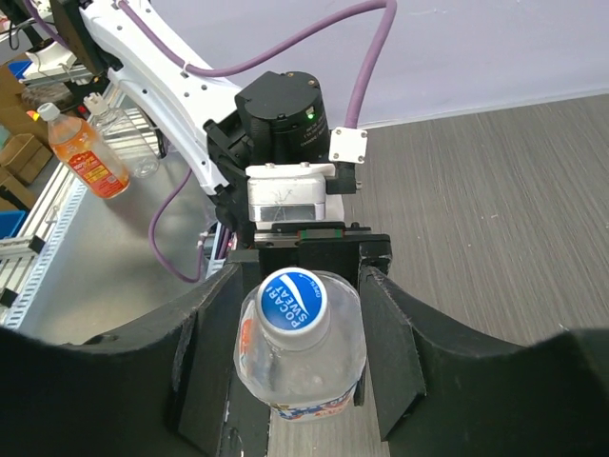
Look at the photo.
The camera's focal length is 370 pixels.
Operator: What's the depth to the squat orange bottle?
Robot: About 67.3 cm
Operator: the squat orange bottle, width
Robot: About 7.8 cm
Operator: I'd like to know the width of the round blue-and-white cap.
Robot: About 2.7 cm
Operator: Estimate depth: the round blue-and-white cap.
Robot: About 14.7 cm
